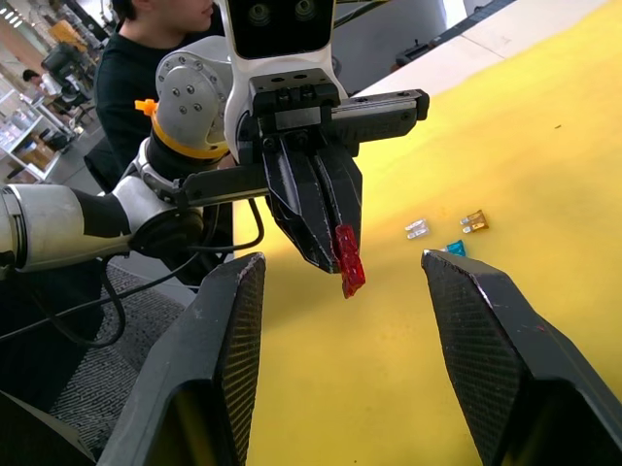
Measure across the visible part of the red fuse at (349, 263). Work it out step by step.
Actual span ≈ 2.2 cm
Endpoints: (341, 224), (356, 291)
Span in the image = sqrt((356 - 341)^2 + (291 - 224)^2) = 69 px
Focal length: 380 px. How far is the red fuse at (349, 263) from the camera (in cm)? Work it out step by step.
Depth = focal length * actual span / span in the image = 380 * 2.2 / 69 = 12.1 cm
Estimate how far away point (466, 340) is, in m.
0.076
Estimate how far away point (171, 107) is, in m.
0.259
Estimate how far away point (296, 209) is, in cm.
13.3
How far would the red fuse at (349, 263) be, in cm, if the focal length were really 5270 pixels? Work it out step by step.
Depth = focal length * actual span / span in the image = 5270 * 2.2 / 69 = 168.0 cm
